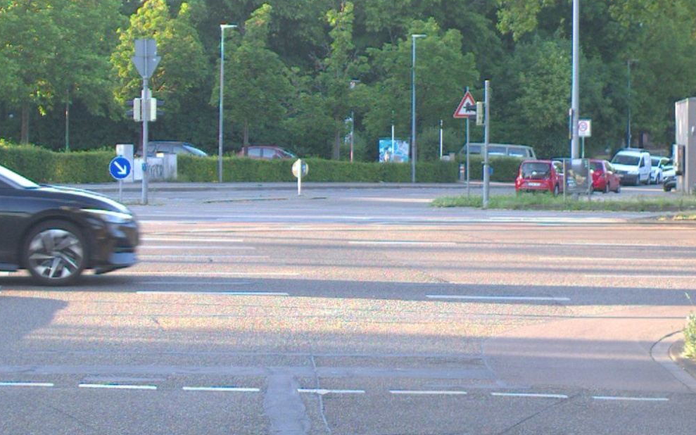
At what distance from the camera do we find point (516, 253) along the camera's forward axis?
32545mm

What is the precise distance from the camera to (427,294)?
2553 cm

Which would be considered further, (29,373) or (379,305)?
(379,305)

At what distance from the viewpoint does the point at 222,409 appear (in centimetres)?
1489

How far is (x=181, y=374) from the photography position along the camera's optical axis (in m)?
16.7

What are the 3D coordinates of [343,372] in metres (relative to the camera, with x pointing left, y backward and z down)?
(0.03, -17.31, 1.10)

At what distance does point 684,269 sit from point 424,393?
1408cm

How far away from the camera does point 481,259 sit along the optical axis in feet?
102

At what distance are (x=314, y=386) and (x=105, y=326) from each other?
480 centimetres

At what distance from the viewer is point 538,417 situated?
15.0 metres

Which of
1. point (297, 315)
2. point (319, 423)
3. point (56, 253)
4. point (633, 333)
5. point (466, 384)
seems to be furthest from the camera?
point (56, 253)

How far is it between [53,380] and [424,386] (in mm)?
2536

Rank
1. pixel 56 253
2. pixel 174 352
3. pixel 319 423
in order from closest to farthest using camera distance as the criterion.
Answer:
pixel 319 423 → pixel 174 352 → pixel 56 253

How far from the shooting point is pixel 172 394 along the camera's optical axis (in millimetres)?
15697

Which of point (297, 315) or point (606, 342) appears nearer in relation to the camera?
point (606, 342)

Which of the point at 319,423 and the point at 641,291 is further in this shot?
the point at 641,291

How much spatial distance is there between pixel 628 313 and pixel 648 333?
2789 mm

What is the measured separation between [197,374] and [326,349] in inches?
101

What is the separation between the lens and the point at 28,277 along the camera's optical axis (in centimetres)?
2592

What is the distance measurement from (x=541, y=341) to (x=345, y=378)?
13.3ft

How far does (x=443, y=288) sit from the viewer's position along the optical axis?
87.4 ft

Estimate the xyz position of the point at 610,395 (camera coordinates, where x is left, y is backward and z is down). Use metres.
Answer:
(-1.79, -16.53, 1.21)

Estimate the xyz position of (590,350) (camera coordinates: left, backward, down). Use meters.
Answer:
(-2.00, -19.90, 1.09)
